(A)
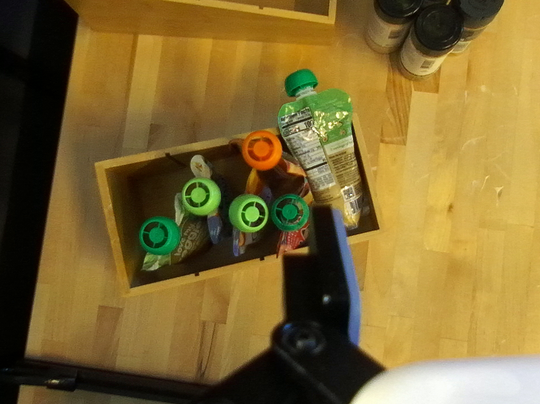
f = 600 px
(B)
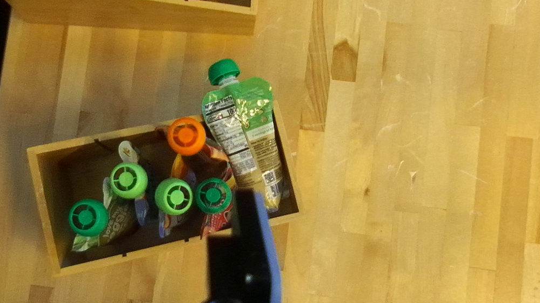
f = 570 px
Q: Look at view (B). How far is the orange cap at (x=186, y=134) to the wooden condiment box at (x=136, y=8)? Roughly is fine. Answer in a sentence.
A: That's roughly 15 cm.
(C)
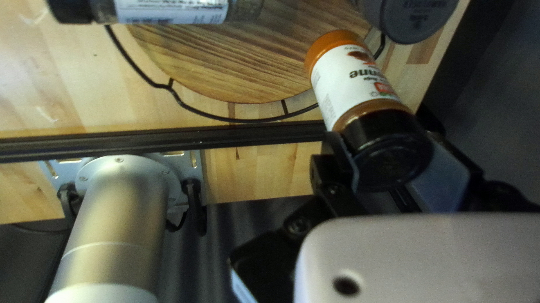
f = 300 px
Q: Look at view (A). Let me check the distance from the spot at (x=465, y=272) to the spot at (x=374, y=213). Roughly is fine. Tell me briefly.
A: Estimated: 13 cm.
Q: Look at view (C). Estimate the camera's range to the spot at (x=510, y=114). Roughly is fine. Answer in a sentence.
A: I'd say 42 cm.
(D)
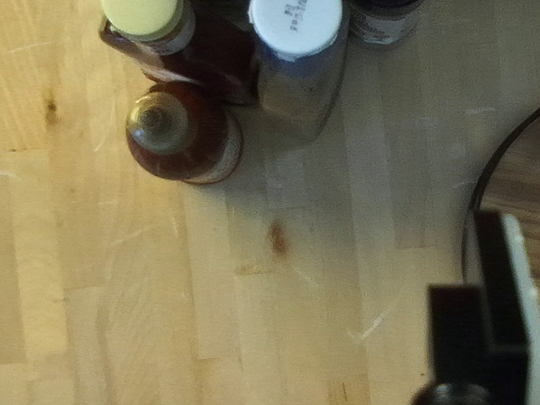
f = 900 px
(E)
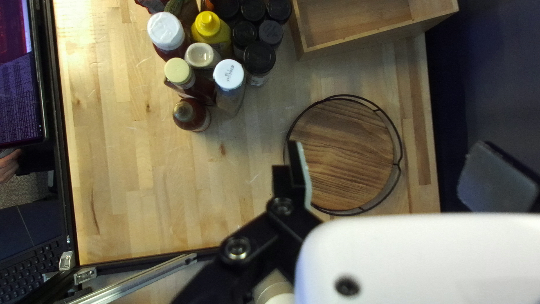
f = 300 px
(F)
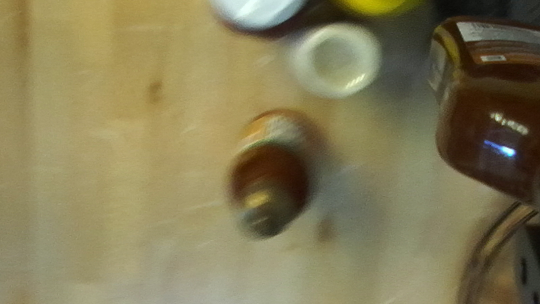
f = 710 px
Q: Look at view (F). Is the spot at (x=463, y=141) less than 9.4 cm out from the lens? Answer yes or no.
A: No
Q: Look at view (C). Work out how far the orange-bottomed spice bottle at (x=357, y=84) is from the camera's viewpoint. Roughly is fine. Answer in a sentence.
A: The camera is 16 cm from the orange-bottomed spice bottle at (x=357, y=84).
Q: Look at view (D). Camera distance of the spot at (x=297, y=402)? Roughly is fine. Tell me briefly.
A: Around 62 cm.
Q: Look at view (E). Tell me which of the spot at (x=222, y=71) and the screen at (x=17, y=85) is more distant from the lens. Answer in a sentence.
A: It's the screen at (x=17, y=85).
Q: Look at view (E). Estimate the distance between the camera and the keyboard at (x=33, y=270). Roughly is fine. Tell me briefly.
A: Maybe 75 cm.
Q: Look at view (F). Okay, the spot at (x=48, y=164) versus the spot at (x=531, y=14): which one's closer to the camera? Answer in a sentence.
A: It looks like the spot at (x=531, y=14) is nearer.
